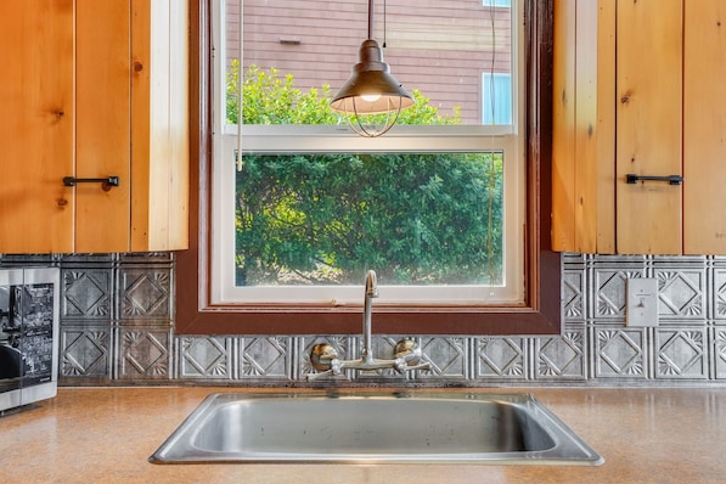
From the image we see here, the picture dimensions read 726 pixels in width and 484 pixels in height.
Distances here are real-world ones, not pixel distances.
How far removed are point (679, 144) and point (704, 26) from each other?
282 mm

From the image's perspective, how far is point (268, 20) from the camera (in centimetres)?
167

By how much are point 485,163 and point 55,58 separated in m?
1.18

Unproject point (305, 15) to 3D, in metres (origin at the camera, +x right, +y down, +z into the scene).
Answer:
(-0.18, -0.70, 1.67)

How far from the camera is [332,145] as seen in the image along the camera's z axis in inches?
65.0

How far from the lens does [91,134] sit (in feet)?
4.19

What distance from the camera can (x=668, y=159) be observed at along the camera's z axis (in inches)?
49.8

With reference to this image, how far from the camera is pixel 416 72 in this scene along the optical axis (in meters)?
1.68

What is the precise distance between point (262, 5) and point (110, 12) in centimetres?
52

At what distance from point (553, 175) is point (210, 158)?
1.01m

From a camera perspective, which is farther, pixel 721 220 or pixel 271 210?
pixel 271 210

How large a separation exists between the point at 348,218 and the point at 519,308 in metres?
0.57

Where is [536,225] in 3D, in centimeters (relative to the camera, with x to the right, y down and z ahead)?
(51, -5, 158)

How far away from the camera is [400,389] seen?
153 centimetres

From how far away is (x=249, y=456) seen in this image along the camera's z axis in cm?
103

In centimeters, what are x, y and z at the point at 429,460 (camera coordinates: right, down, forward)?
(12, 40, 101)

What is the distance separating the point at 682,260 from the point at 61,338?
5.94ft

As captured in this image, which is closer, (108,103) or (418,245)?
(108,103)

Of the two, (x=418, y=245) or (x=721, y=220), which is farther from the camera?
(x=418, y=245)

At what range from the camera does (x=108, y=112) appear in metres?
1.28

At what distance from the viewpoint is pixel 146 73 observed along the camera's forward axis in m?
1.29
